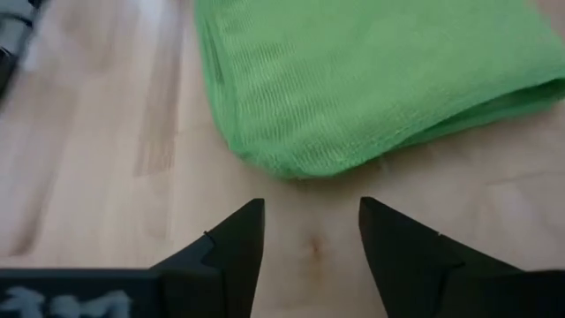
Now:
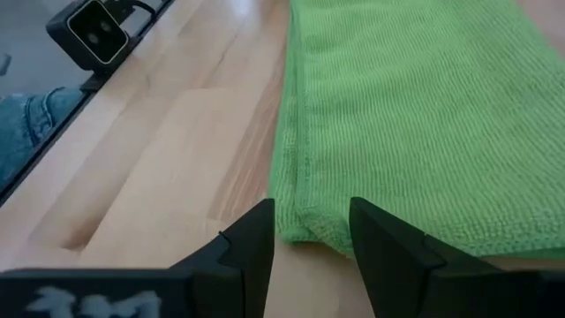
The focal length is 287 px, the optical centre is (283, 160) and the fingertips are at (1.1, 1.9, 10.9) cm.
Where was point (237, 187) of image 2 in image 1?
[154, 141]
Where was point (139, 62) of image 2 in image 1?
[34, 74]
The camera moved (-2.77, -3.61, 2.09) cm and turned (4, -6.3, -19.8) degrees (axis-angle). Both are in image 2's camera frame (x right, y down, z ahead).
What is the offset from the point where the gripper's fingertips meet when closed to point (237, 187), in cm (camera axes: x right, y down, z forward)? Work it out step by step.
In image 1: (154, 141)
Lens distortion: small
Corrected for the turn = (154, 141) rotated by (-4, 6.3, 19.8) degrees = (200, 126)
Shift in y = 126 − 187 = -61 px
Pixels from centre = 126 − 160 = -34 px
Depth = (focal length × move down − pixels from centre × move ahead) / shift = (287 × (-3.61) − (-34) × 2.09) / (-61) = (-1036.07 − (-71.06)) / (-61) = -965.01 / (-61) = 15.8 cm
Right of the camera = (x − centre x) × depth / focal length = (237 − 283) × 15.8 / 287 = -2.5 cm
Down from the camera = (y − centre y) × depth / focal length = (187 − 160) × 15.8 / 287 = 1.5 cm
Offset = (right, down, depth) − fingertips = (-2.5, 1.5, 15.8) − (1.1, 1.9, 10.9) = (-3.6, -0.4, 4.9) cm
Between the fingers? no
